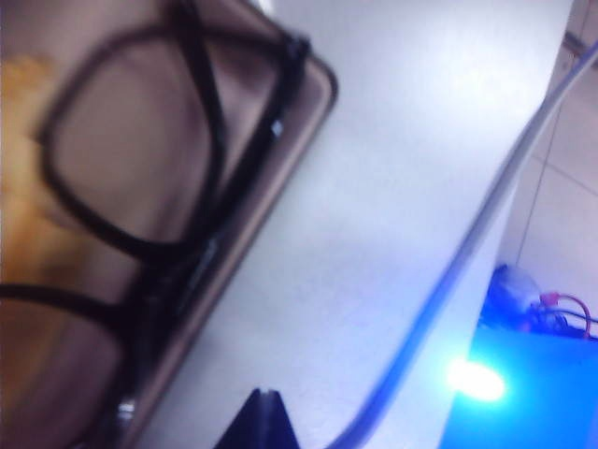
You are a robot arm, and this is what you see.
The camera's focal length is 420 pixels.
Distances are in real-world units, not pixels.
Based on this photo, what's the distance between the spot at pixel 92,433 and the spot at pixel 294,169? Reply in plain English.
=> Measured in 3D, the distance from the spot at pixel 92,433 to the spot at pixel 294,169 is 9.2 centimetres.
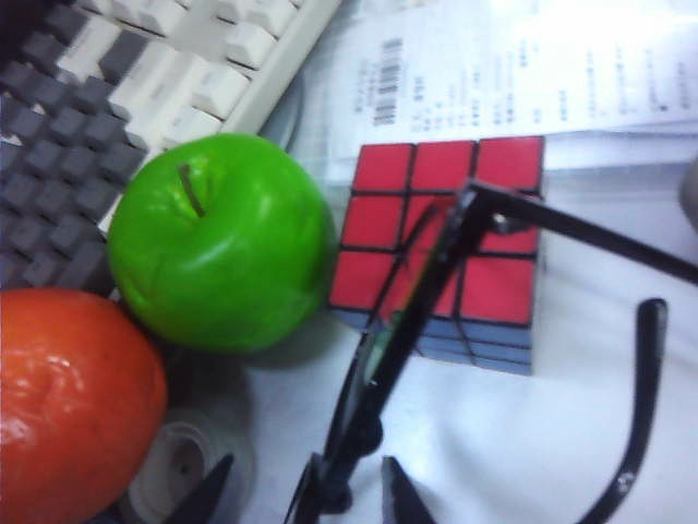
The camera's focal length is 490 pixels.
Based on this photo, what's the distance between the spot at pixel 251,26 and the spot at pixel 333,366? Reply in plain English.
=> Measured in 3D, the distance from the spot at pixel 251,26 to the spot at pixel 333,366 is 16.4 centimetres.
